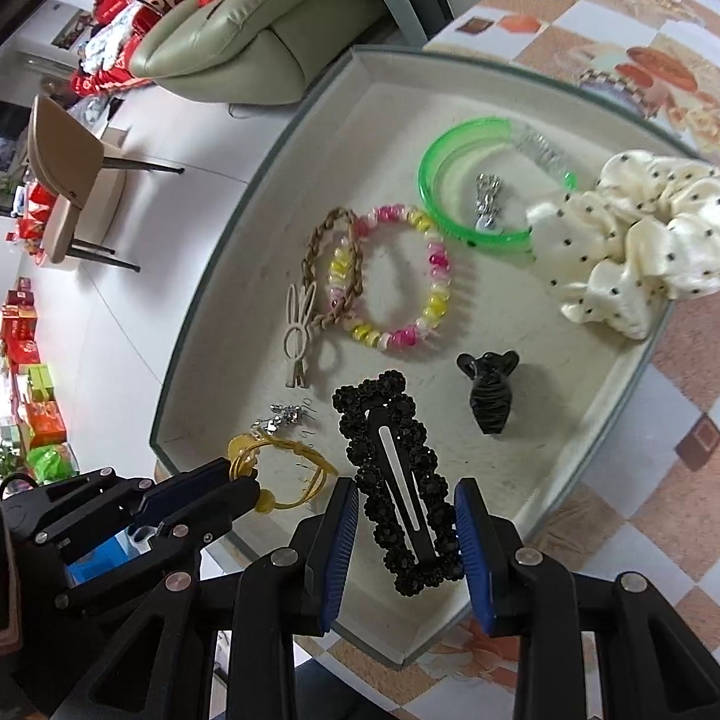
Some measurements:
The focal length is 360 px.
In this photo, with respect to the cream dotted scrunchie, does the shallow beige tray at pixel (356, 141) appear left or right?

left

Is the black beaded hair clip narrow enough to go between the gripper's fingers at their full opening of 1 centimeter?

nope

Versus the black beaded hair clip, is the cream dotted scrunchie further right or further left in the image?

right

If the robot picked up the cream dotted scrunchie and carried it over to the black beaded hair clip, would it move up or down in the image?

down

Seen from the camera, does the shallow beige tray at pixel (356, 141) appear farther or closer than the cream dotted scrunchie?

farther

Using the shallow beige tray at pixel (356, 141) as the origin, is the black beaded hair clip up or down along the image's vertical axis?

down

